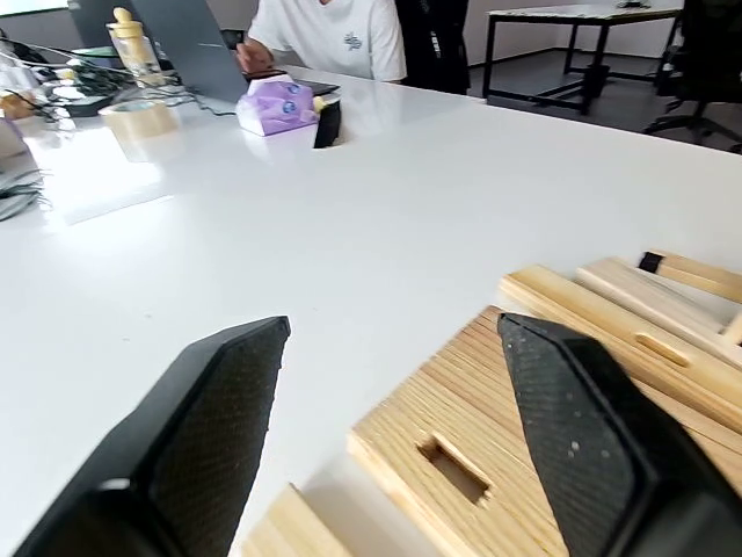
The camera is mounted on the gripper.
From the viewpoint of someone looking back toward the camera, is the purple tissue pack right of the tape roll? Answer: no
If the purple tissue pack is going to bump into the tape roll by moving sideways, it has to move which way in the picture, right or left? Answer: left
